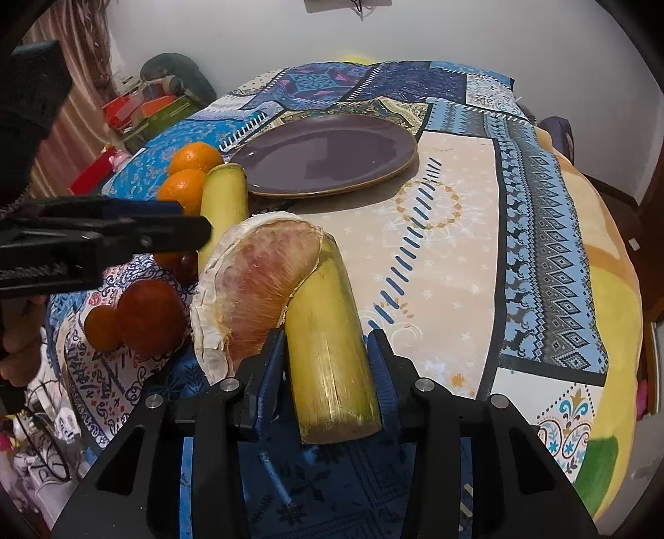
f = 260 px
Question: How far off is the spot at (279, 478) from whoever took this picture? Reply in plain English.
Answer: The distance from the camera to the spot at (279, 478) is 91 mm.

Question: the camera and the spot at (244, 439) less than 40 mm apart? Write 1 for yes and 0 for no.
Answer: 0

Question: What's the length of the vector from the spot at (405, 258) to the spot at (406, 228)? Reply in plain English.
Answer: Measured in 3D, the distance from the spot at (405, 258) to the spot at (406, 228) is 28 mm.

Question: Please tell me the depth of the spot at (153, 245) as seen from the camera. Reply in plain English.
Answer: The estimated depth of the spot at (153, 245) from the camera is 97 mm.

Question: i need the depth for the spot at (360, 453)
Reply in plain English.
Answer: From the lens, the spot at (360, 453) is about 98 mm away.

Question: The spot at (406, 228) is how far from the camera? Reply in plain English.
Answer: In camera coordinates, the spot at (406, 228) has a depth of 176 mm.

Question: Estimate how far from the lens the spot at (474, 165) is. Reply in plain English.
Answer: The spot at (474, 165) sits 202 mm from the camera.

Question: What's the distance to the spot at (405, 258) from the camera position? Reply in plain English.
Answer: The spot at (405, 258) is at a depth of 162 mm.

